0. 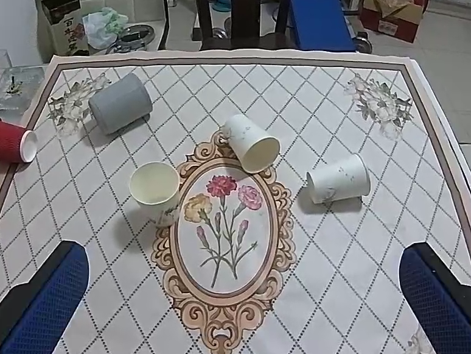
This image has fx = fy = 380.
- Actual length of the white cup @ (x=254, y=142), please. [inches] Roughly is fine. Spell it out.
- four inches
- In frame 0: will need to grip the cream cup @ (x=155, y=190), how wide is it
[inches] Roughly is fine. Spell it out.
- three inches
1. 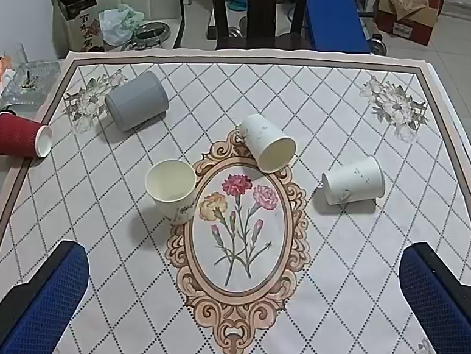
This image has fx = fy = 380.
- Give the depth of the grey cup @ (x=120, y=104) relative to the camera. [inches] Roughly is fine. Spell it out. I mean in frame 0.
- twenty-six inches
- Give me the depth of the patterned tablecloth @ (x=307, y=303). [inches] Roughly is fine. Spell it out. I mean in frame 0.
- nineteen inches
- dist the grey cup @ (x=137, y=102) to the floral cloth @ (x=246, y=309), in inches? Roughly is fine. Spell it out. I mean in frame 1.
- sixteen inches
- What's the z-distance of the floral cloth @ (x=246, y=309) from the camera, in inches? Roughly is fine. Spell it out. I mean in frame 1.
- nineteen inches
